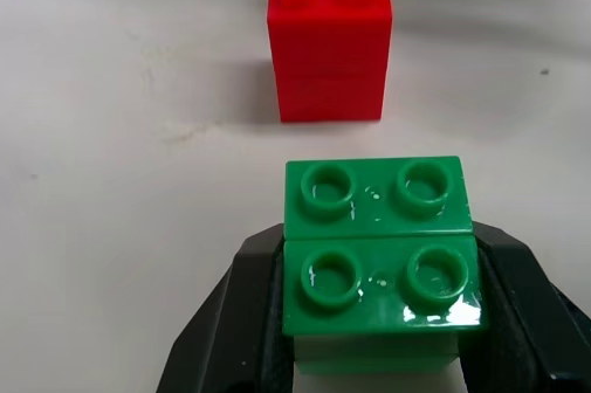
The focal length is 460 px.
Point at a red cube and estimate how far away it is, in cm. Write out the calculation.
Location: (329, 0)
Opposite edges: (269, 31), (390, 28)
Apparent size = √((390 − 269)² + (31 − 28)²) = 121 px
Physical size ≈ 3.0 cm
Distance from the camera = focal length × physical size ÷ apparent size = 460 × 3.0 ÷ 121 = 11.4 cm
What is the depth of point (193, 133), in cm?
13.9
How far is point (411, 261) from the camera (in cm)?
7.3
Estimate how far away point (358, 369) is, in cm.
9.2
